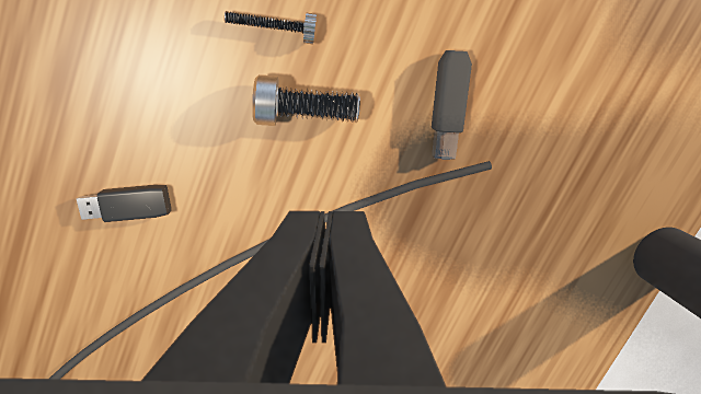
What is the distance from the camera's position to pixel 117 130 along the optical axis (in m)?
0.252

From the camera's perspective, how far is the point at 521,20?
0.827ft

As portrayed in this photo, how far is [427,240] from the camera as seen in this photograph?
0.285 metres

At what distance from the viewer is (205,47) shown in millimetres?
244

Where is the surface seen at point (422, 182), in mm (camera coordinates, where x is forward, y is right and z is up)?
(269, 40, 8)

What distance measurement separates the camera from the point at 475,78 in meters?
0.259

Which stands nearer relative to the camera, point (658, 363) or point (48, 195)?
point (48, 195)

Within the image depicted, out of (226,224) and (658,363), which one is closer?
(226,224)

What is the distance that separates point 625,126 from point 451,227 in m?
0.114

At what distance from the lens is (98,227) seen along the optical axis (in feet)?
0.875

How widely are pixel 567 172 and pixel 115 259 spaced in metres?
0.265

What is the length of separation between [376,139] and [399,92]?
0.092 feet

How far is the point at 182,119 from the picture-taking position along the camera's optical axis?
0.253m

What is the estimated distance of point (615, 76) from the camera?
26.4 centimetres

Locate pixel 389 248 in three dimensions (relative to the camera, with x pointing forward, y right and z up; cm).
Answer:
(28.4, 2.3, -3.1)

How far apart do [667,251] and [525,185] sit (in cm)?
8.9

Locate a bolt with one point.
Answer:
(301, 103)

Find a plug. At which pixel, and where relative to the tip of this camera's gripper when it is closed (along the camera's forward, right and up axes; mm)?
(450,102), offset (109, 58, 63)
